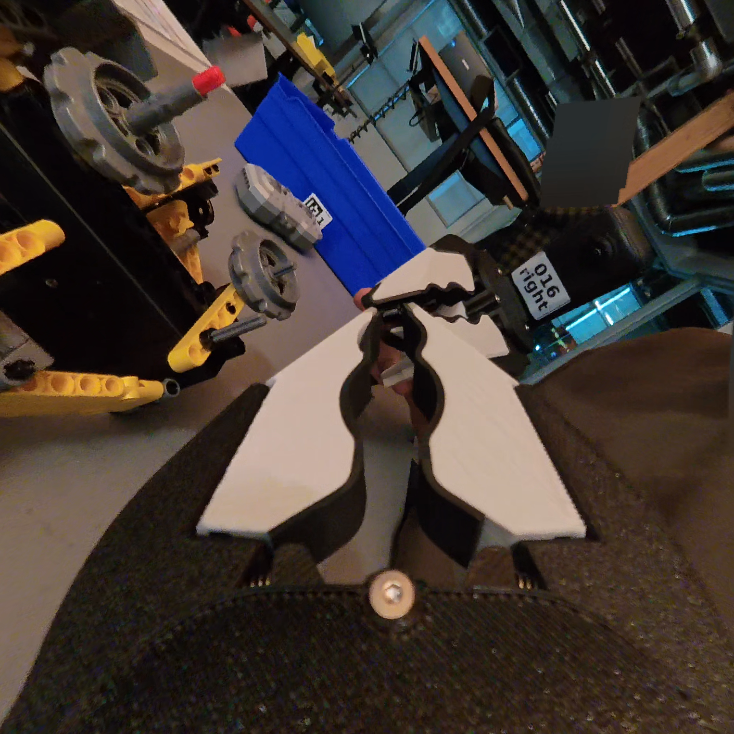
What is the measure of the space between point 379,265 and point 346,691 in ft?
1.598

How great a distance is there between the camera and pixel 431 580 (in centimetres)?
25.3

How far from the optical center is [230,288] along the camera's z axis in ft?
0.539

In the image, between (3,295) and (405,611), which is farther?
(3,295)

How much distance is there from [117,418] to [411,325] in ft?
0.463

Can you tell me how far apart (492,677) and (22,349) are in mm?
131

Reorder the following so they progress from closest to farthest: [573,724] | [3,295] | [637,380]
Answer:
[573,724] → [3,295] → [637,380]

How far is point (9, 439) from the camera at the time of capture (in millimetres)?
149

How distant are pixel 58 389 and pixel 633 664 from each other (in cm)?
15.3

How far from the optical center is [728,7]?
1711 millimetres

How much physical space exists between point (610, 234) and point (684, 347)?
0.181 meters

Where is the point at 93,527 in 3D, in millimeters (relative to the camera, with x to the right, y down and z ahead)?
(-97, 57, 153)

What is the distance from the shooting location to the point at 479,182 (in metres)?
2.162

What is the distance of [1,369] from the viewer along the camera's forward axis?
105mm

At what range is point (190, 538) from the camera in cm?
6.6

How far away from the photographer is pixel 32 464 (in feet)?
0.491

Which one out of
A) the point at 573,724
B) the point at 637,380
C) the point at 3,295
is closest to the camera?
the point at 573,724

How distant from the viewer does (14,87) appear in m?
0.116

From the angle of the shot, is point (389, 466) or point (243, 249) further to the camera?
point (389, 466)

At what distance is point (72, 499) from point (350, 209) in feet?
1.387

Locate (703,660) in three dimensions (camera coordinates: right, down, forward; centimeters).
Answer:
(4.3, 3.7, 4.8)

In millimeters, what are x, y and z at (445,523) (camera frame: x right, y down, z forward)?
(15, 29, 73)
